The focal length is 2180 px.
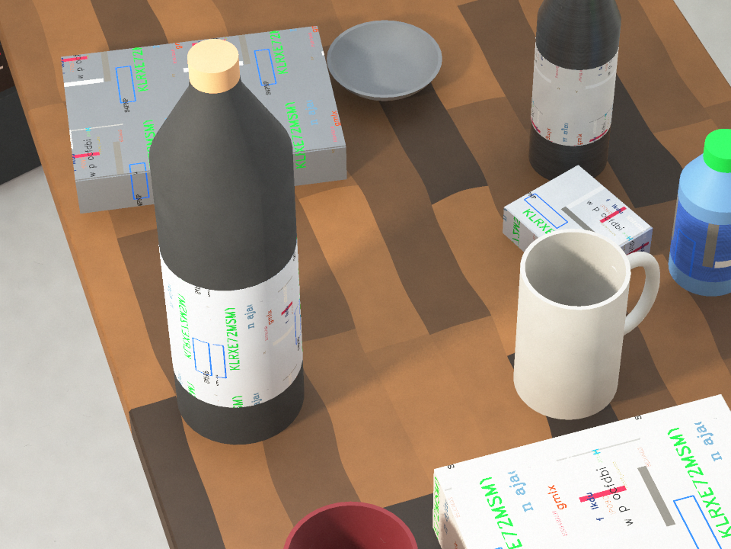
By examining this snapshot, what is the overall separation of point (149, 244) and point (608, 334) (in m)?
0.366

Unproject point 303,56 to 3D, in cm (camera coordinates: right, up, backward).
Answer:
(-4.8, 16.8, -168.6)

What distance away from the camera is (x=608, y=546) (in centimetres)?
133.6

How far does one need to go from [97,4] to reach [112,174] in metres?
0.236

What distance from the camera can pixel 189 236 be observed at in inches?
52.32

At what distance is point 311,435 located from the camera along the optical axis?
1.478 meters

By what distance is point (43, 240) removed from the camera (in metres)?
2.714

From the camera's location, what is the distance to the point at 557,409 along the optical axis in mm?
1478

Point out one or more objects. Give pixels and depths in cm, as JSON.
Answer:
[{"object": "bottle", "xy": [228, 254], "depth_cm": 133.4}]

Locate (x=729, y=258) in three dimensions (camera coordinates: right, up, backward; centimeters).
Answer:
(25.6, 1.2, -153.2)

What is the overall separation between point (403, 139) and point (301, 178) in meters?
0.091

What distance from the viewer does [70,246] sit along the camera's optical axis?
5.332 feet

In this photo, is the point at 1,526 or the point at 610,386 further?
the point at 1,526

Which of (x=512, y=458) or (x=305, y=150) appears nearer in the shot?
(x=512, y=458)

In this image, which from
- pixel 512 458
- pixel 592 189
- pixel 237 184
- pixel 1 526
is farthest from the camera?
pixel 1 526

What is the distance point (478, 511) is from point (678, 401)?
0.210m

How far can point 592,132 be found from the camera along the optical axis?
63.09 inches

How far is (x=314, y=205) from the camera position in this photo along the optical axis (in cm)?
162.5
